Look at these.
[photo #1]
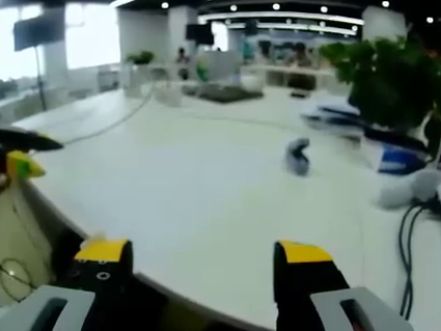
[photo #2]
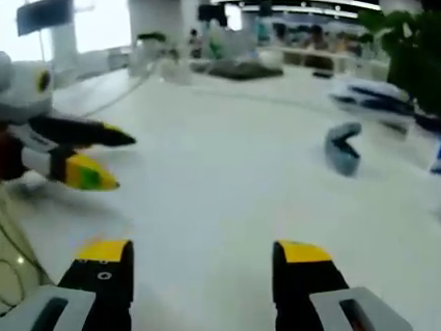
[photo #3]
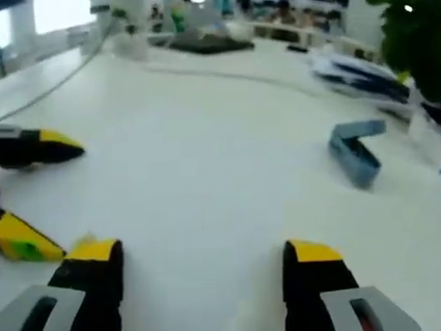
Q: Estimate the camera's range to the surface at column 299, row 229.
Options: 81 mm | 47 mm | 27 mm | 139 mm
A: 139 mm
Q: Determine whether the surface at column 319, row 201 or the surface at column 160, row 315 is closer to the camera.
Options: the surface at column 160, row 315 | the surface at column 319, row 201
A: the surface at column 160, row 315
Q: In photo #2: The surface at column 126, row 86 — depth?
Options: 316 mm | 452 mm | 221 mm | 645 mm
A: 645 mm
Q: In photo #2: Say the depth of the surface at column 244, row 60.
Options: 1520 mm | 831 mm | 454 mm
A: 831 mm
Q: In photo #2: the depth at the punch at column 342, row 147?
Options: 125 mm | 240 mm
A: 240 mm
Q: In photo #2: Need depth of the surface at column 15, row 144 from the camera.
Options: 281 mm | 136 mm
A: 136 mm
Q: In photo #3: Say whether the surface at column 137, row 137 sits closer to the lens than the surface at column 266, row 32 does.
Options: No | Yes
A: Yes
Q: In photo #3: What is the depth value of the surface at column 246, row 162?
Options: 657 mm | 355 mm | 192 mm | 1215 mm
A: 192 mm
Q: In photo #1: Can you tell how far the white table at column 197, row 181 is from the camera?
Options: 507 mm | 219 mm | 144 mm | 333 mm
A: 333 mm
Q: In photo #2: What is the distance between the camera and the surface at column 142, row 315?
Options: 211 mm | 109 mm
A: 109 mm
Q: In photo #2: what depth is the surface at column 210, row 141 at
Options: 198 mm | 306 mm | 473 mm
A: 306 mm
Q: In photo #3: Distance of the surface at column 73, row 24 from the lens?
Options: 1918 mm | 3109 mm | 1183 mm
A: 3109 mm
